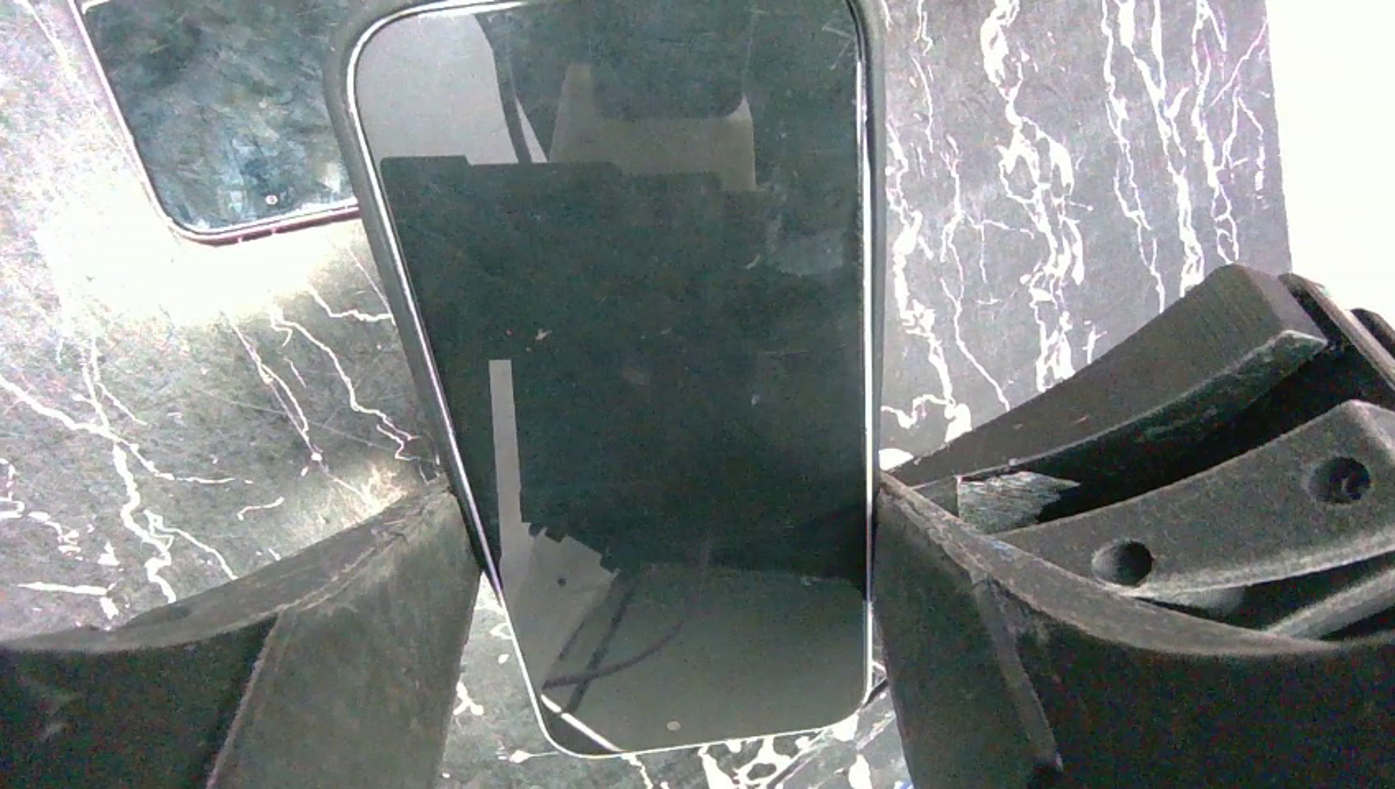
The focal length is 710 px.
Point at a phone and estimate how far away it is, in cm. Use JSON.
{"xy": [612, 152], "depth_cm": 9.7}
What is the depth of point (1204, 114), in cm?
42.6
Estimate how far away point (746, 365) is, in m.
0.113
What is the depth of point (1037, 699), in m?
0.077
